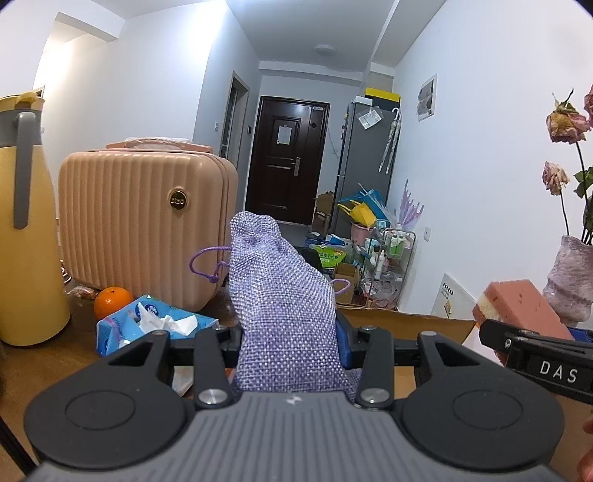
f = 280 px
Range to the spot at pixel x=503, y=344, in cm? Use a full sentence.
The camera sees the spot at pixel x=503, y=344 at a depth of 12.5 centimetres.

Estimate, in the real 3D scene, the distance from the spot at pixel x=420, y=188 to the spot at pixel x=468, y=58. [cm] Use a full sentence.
The segment joining the spot at pixel x=420, y=188 and the spot at pixel x=468, y=58 has a length of 105.6 centimetres.

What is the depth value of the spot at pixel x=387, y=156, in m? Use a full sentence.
The spot at pixel x=387, y=156 is at a depth of 2.712 metres.

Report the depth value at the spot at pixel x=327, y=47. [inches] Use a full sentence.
The camera sees the spot at pixel x=327, y=47 at a depth of 118.8 inches.

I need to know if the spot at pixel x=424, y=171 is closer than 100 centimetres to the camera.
Nope

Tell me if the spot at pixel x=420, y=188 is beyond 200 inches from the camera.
Nope

